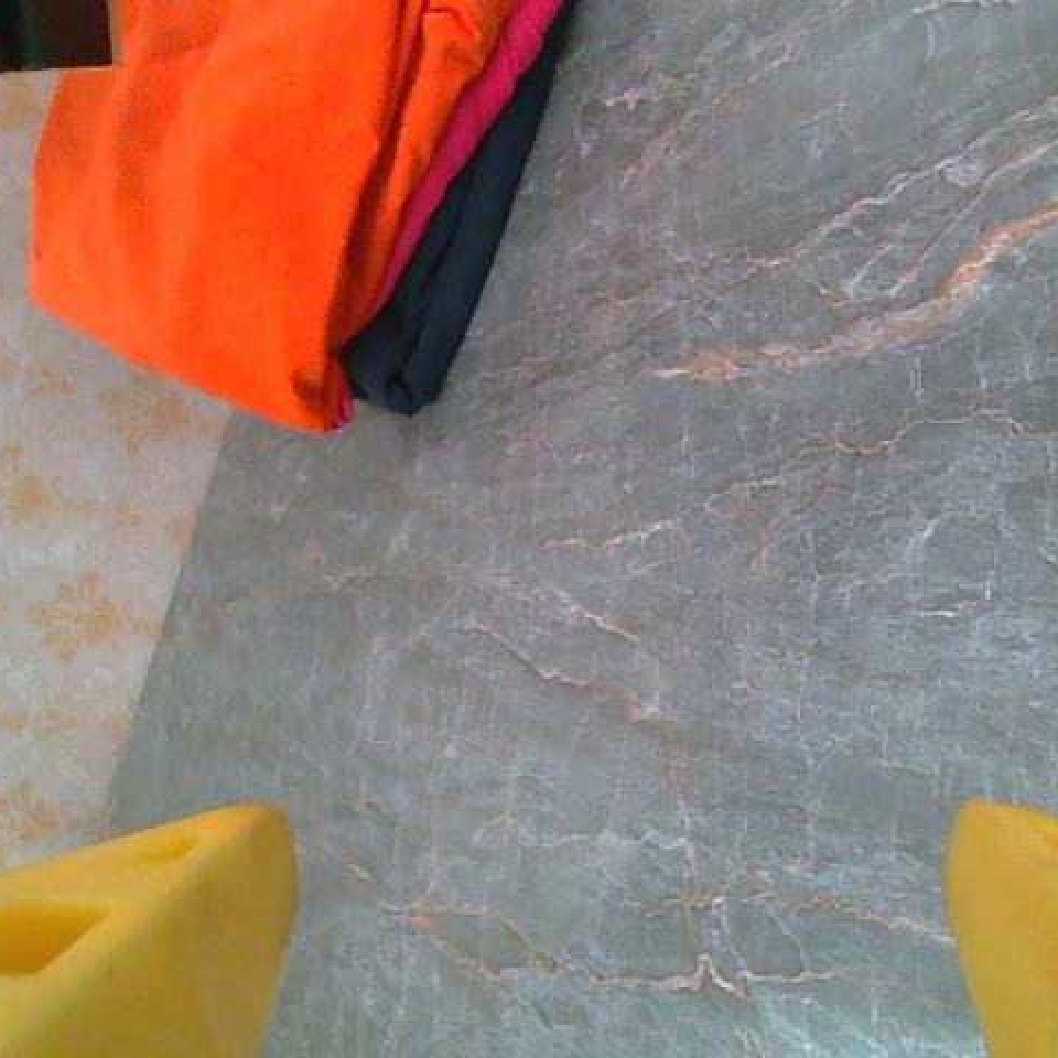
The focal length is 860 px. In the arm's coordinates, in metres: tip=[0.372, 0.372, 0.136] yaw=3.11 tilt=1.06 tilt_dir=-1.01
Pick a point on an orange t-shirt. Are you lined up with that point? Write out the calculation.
Orange t-shirt: pixel (210, 177)
Spot straight below the gripper: (1024, 844)
Gap right in the image ≈ -0.208 m
Gap up in the image ≈ 0.226 m
Image right, in the arm's axes = (cos(yaw), sin(yaw)) = (cos(3.11), sin(3.11)) = (-1.000, 0.032)
Image up, in the arm's axes = (-sin(yaw), cos(yaw)) = (-0.032, -1.000)
Move = gap right × image right + gap up × image up = -0.208 × (-1.000, 0.032) + 0.226 × (-0.032, -1.000) = (0.201, -0.233) m
Target = tip + move = (0.372, 0.372) + (0.201, -0.233) = (0.573, 0.139) m
Distance to move = √(0.201² + (-0.233)²) = 0.308 m
Lined up (within 0.02 m)? 0.308 ≥ 0.02, so no
